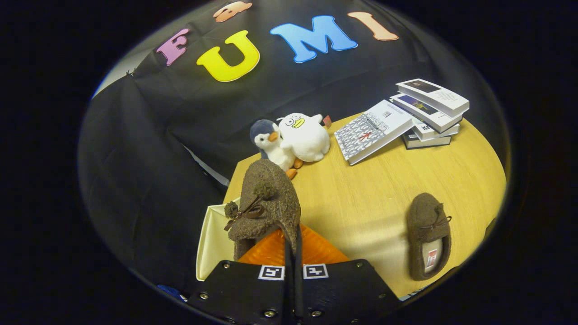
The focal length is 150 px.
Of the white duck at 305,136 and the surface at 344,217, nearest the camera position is the surface at 344,217.
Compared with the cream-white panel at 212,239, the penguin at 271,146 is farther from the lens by 18.4 centimeters.
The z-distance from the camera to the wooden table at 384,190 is 32.1 centimeters.
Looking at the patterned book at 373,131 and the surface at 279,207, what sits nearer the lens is the surface at 279,207.
